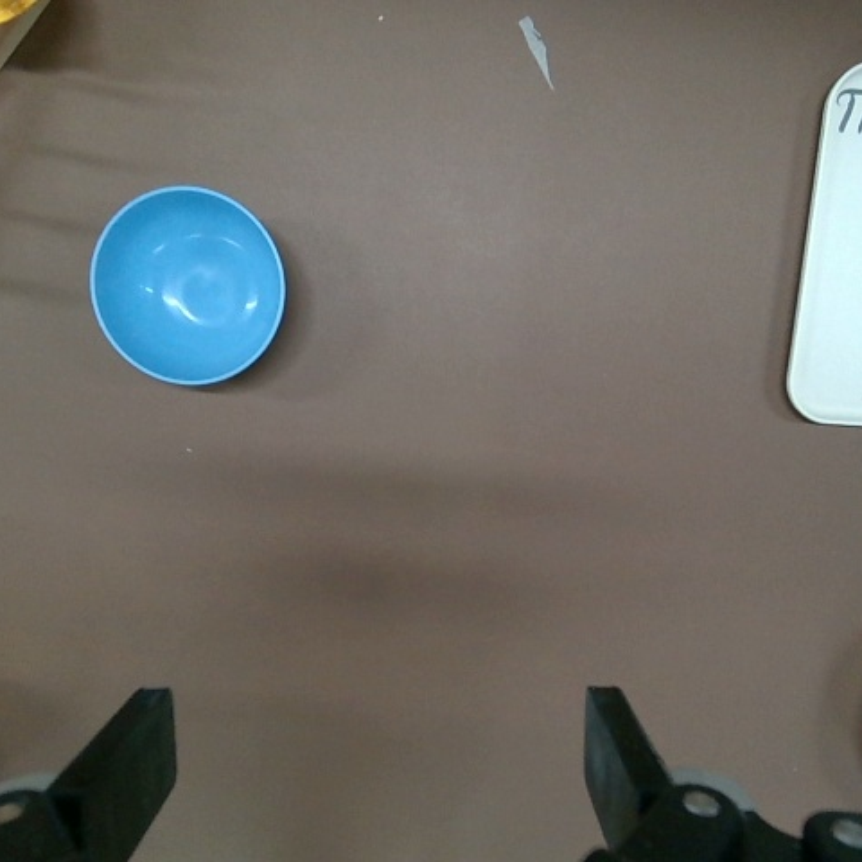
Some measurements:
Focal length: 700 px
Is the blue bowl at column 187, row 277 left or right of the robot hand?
The lateral correction needed for the blue bowl at column 187, row 277 is to the left.
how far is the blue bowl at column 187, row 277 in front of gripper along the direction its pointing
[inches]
The approach-axis offset between the TCP and the blue bowl at column 187, row 277 is 14.2in.
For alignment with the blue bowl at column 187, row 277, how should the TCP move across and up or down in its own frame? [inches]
To center the blue bowl at column 187, row 277 on the tool axis, the gripper moves 6.5in to the left and 5.9in up.
